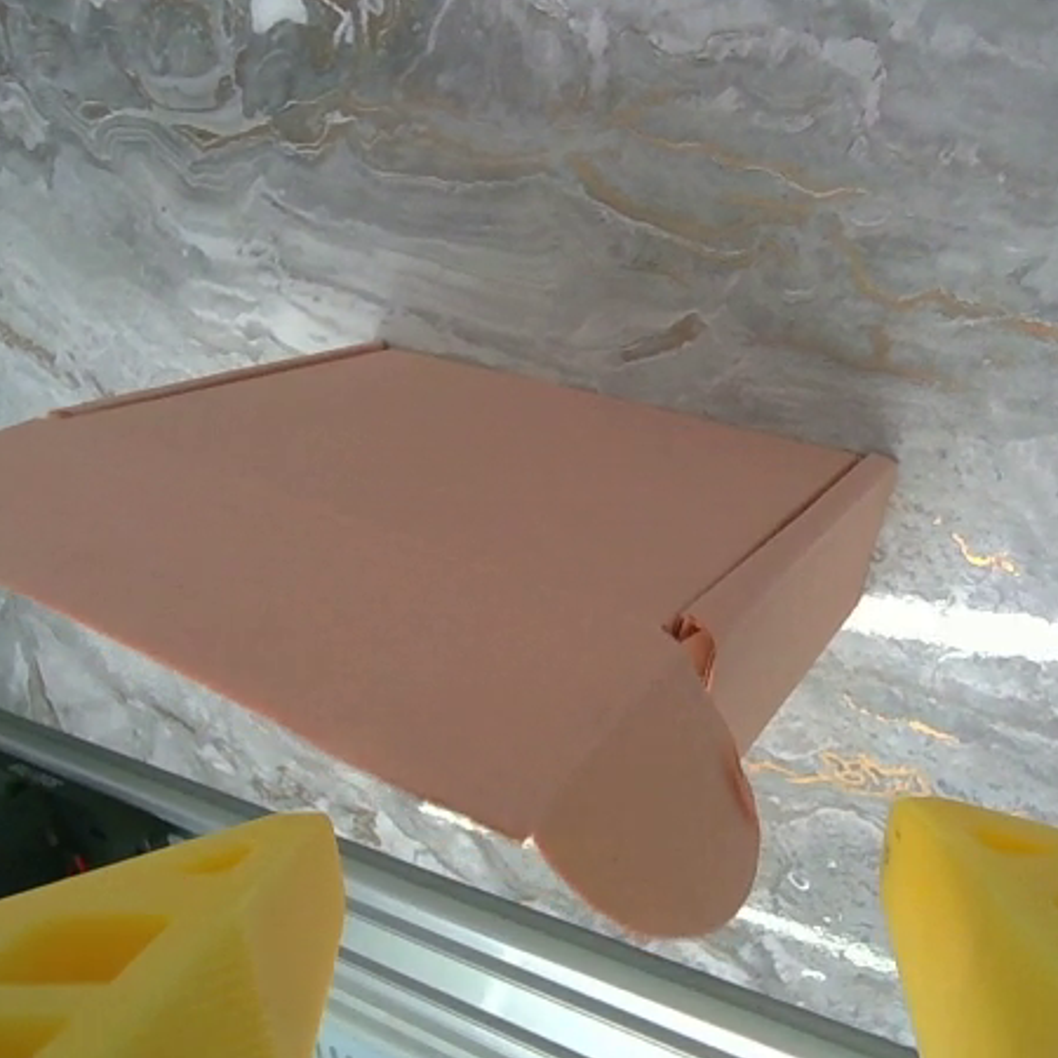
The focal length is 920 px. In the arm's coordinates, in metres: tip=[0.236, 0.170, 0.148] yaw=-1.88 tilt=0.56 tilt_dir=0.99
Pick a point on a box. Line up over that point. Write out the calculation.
Box: pixel (407, 572)
Spot straight below the gripper: (734, 711)
Offset right in the picture ≈ -0.052 m
Offset up in the picture ≈ 0.011 m
Picture right, in the arm's axes = (cos(yaw), sin(yaw)) = (cos(-1.88), sin(-1.88)) = (-0.304, -0.953)
Picture up, in the arm's axes = (-sin(yaw), cos(yaw)) = (0.953, -0.304)
Move = offset right · picture right + offset up · picture up = -0.052 · (-0.304, -0.953) + 0.011 · (0.953, -0.304) = (0.026, 0.046) m
Target = tip + move = (0.236, 0.170) + (0.026, 0.046) = (0.262, 0.216) m
Length of the move = √(0.026² + 0.046²) = 0.053 m
Lined up before the move (within 0.02 m)? 0.053 ≥ 0.02, so no
